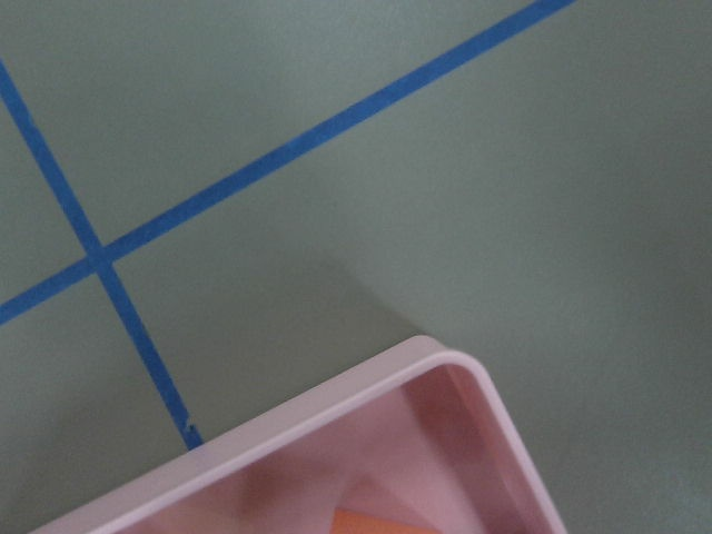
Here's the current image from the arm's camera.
Who's closer to the camera, the point at (165, 501) or the point at (181, 446)? point at (165, 501)
Is the point at (99, 391) or is the point at (139, 511) the farther one from the camera? point at (99, 391)
Estimate how far from the lens the point at (125, 156) is. In cm, please. 28.7
depth of the point at (523, 80)
In cm, please. 27.4
